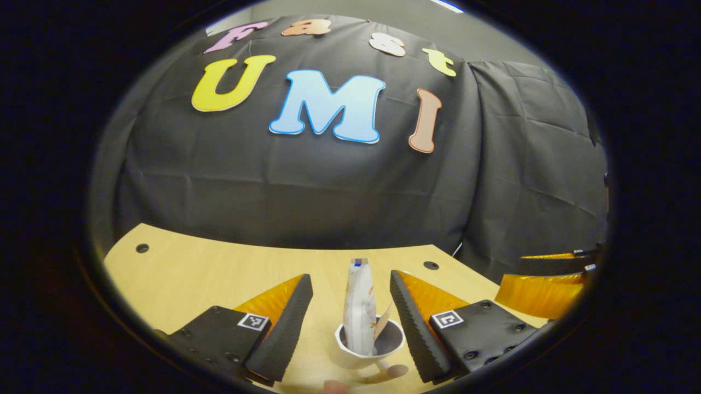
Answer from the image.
* **real distance the point at (252, 196) to the point at (231, 210):** 10.9 cm
* **real distance the point at (367, 164) to the point at (434, 179):** 35.6 cm
* **real distance the point at (424, 115) to the point at (283, 304):** 88.3 cm
* **camera depth of the point at (283, 304):** 8.3 cm
* **the point at (231, 210) depth (from camera):** 53.7 cm
